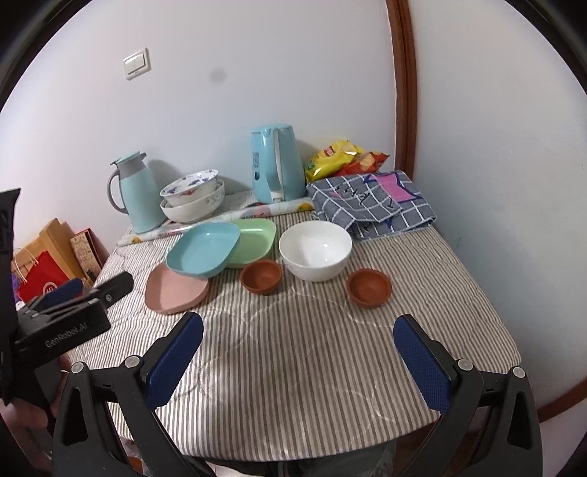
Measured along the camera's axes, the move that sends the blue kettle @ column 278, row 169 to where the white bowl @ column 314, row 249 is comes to 7.7 cm right, 18.7 cm down and 8.8 cm back.
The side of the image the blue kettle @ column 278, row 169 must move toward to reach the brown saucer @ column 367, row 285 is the right.
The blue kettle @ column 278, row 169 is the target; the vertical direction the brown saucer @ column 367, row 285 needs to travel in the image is up.
